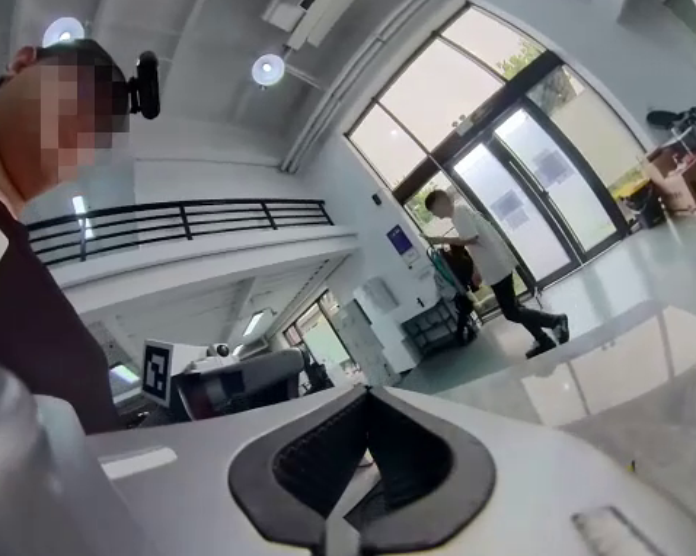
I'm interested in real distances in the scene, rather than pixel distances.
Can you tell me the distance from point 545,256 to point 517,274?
0.476 m

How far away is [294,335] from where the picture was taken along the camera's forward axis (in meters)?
6.430

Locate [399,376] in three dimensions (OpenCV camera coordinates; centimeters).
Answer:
(90.1, 176.0, 364.5)

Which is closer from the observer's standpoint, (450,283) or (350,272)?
(450,283)

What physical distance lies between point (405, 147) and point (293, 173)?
247.7cm

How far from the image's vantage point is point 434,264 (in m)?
3.120

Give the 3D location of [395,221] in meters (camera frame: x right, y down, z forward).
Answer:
(0.777, -0.935, 3.523)

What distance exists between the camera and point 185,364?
190mm

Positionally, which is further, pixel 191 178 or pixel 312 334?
pixel 312 334

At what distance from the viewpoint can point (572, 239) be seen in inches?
81.73

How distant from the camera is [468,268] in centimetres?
276.5

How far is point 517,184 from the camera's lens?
7.957 feet

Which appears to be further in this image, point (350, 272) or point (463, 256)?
point (350, 272)

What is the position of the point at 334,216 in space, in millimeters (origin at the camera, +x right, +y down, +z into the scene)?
(-285, -1238, 4317)

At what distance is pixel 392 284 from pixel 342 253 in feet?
3.393

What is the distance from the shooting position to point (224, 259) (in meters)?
2.399

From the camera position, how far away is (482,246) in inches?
61.03

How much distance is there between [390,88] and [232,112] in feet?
10.132

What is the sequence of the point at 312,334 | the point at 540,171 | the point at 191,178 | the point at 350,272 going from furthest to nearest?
1. the point at 312,334
2. the point at 350,272
3. the point at 191,178
4. the point at 540,171

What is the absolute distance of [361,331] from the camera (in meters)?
3.980

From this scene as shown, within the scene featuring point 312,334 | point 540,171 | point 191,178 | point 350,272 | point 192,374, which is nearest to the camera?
point 192,374

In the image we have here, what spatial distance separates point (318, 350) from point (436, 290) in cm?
403.6

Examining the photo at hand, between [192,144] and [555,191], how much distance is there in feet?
18.803
